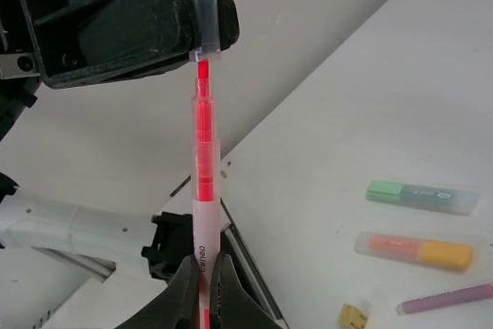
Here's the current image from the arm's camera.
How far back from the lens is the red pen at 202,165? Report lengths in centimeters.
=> Approximately 12.4 centimeters.
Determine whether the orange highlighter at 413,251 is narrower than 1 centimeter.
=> no
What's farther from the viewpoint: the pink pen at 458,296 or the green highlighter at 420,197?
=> Probably the green highlighter.
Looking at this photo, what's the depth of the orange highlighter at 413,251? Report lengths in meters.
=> Roughly 0.375 meters from the viewpoint.
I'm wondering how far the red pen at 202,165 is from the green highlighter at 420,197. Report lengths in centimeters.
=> Looks like 35.6 centimeters.
